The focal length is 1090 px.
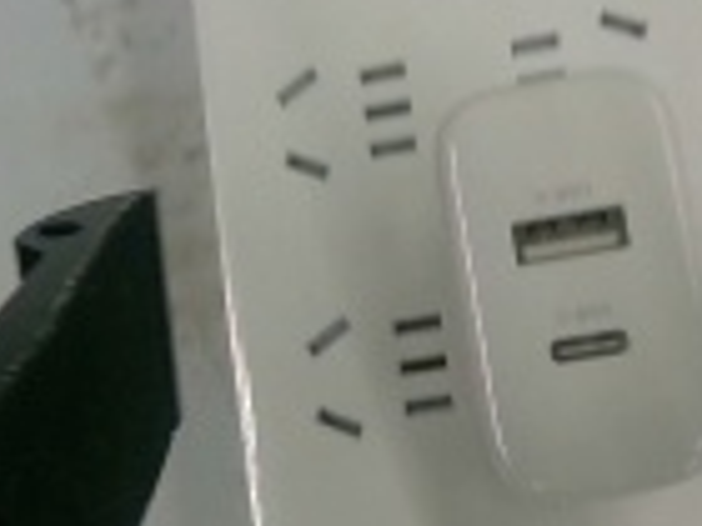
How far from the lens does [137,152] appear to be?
0.720ft

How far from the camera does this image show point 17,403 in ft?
0.265

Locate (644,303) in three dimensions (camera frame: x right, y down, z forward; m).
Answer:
(0.045, 0.006, 0.164)

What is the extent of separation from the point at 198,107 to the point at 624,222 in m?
0.092

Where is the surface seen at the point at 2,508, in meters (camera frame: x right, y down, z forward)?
(-0.024, 0.017, 0.078)

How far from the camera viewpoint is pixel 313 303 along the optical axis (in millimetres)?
175

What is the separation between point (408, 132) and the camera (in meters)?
0.177

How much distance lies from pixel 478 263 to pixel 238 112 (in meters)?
0.048

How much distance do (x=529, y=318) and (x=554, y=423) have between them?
0.66 inches

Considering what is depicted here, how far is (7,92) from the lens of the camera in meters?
0.228

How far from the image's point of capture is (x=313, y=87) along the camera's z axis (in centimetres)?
18.2

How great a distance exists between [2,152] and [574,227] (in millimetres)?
120

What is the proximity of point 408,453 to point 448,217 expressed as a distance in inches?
1.48

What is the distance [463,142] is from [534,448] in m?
0.050

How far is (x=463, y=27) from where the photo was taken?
0.587 feet

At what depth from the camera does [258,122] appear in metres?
0.183

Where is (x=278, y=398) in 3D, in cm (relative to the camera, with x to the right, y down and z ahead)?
(-1.1, 2.2, 17.3)

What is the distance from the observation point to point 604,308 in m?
0.165
